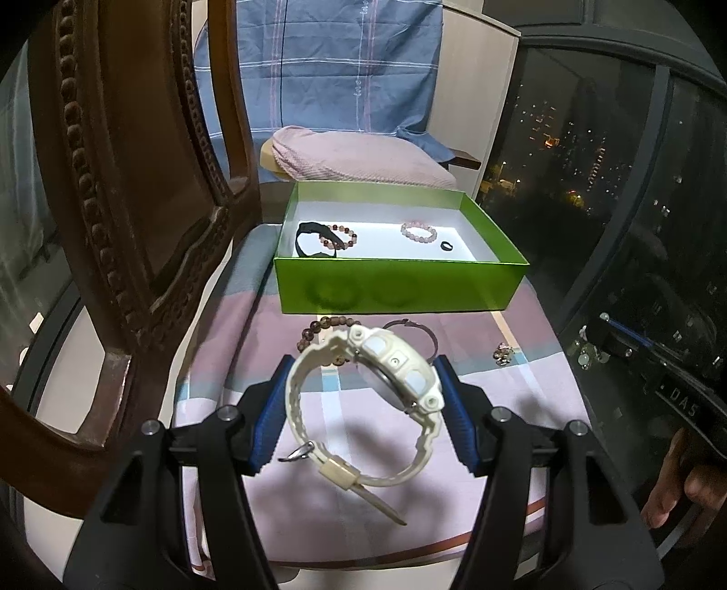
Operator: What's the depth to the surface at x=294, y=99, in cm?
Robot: 81.7 cm
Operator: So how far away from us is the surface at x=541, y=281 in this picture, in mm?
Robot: 884 mm
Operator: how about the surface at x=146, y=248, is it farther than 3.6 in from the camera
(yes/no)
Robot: yes
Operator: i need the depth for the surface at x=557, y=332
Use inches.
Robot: 30.0 in
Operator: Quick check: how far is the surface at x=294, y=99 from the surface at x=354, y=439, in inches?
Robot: 40.9 in
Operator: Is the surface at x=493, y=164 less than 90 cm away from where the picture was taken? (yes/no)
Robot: no
